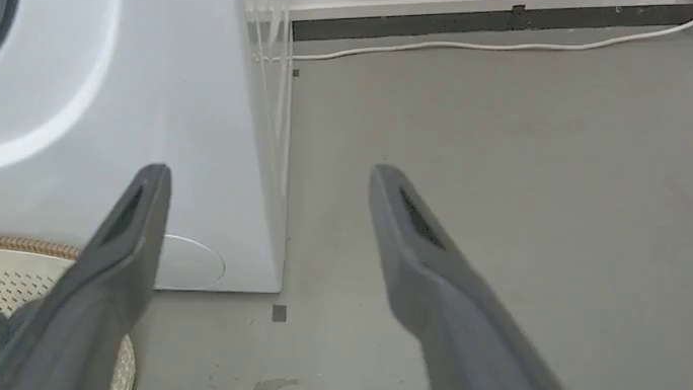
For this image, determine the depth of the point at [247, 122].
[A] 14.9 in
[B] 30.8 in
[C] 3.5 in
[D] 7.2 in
[A]

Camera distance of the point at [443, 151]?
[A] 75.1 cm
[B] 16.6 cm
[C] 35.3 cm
[A]

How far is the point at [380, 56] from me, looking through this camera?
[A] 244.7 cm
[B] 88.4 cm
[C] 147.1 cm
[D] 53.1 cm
[B]

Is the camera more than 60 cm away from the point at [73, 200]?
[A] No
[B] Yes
[A]

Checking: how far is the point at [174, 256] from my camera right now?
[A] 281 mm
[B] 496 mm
[B]

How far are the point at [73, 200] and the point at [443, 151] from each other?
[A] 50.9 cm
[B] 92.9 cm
[A]

